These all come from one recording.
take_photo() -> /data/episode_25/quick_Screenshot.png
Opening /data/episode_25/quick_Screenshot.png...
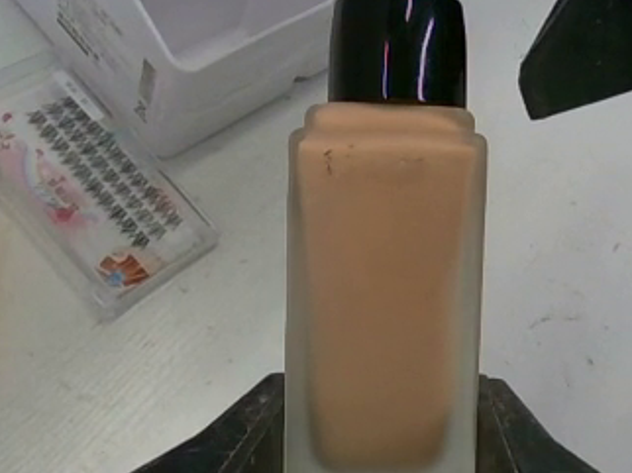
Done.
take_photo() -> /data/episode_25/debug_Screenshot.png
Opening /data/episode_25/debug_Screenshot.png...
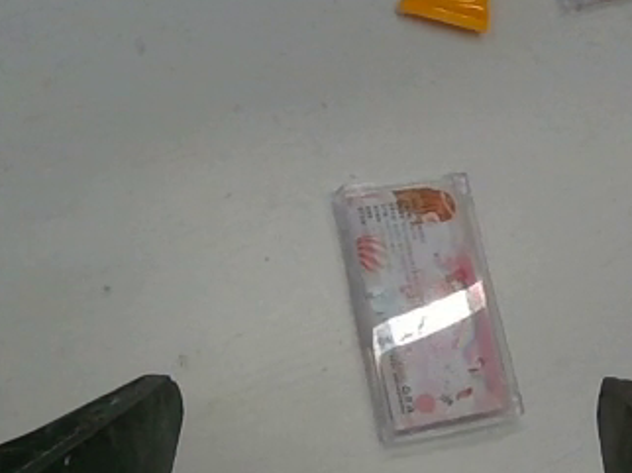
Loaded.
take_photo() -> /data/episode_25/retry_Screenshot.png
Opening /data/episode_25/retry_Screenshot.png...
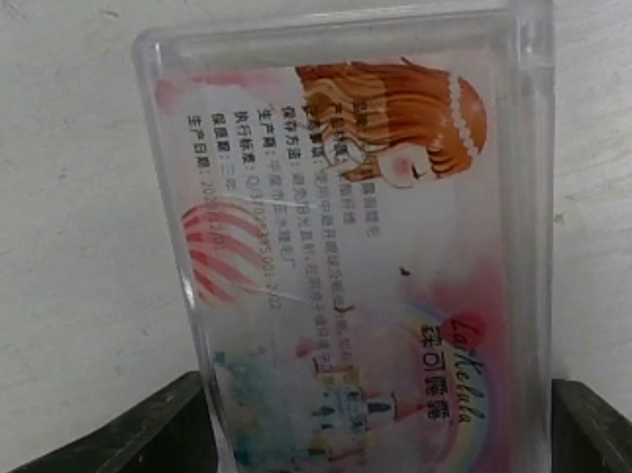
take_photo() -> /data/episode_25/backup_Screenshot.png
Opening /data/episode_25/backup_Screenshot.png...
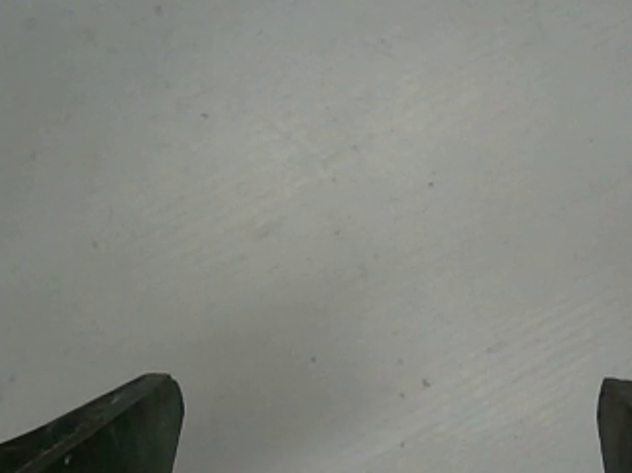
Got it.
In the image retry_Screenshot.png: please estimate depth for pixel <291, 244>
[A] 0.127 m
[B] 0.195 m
[A]
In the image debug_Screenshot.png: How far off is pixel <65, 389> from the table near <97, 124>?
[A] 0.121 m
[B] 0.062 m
[A]
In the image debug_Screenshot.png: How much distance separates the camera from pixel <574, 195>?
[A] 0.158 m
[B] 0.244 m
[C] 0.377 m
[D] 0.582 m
[C]
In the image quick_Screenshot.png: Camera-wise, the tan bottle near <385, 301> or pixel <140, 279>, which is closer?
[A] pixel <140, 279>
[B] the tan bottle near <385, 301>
[B]
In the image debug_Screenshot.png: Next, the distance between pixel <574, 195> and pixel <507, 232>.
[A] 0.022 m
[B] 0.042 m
[B]
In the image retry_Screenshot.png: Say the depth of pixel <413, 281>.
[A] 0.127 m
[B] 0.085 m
[A]
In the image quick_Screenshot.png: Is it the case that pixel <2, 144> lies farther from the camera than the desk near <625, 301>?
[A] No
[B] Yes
[A]
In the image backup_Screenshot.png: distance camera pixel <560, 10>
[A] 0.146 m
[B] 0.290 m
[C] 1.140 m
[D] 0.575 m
[B]
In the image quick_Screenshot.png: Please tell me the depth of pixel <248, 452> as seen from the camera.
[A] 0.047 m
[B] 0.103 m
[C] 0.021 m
[B]
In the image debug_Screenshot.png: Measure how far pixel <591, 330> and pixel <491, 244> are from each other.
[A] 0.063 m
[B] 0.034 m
[A]
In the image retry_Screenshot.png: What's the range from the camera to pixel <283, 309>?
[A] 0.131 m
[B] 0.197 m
[A]
